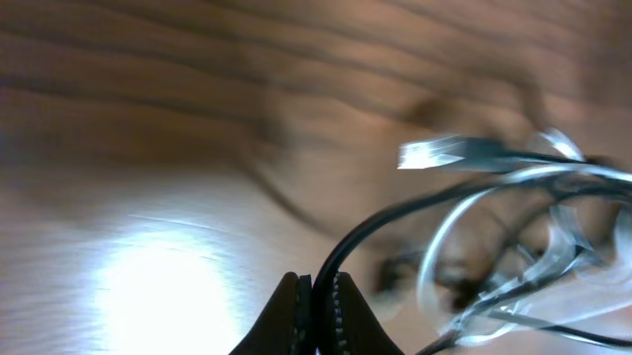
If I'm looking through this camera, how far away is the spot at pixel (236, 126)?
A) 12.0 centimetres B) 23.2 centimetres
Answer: A) 12.0 centimetres
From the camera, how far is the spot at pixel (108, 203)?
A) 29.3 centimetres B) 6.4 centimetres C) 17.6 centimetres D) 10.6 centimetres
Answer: D) 10.6 centimetres
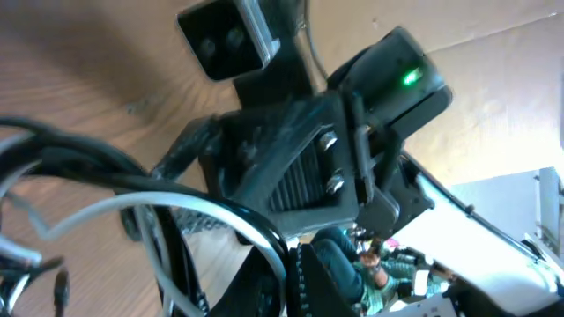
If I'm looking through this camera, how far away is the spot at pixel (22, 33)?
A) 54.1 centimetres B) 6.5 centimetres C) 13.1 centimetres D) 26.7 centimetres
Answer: D) 26.7 centimetres
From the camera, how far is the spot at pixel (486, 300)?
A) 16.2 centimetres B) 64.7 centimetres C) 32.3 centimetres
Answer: C) 32.3 centimetres
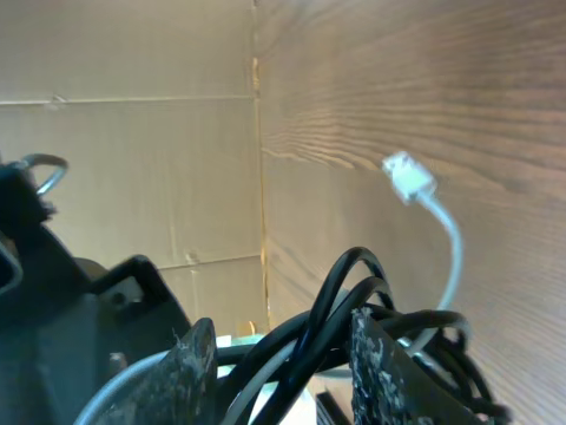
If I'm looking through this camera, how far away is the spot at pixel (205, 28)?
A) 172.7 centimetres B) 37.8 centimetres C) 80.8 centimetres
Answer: C) 80.8 centimetres
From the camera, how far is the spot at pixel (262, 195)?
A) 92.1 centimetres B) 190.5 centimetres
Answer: A) 92.1 centimetres
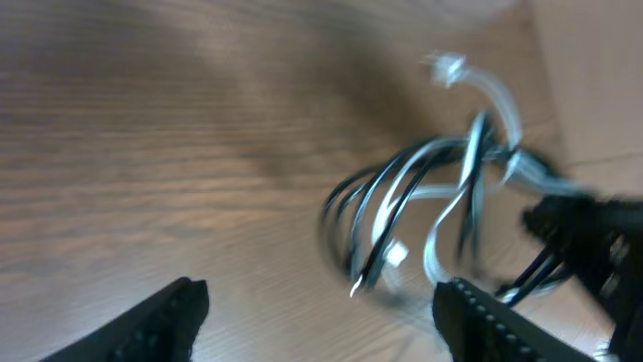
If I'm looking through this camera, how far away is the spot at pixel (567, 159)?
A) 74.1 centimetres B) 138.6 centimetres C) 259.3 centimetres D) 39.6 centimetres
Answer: A) 74.1 centimetres
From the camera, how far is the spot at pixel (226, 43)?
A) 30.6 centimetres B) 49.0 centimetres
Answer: A) 30.6 centimetres
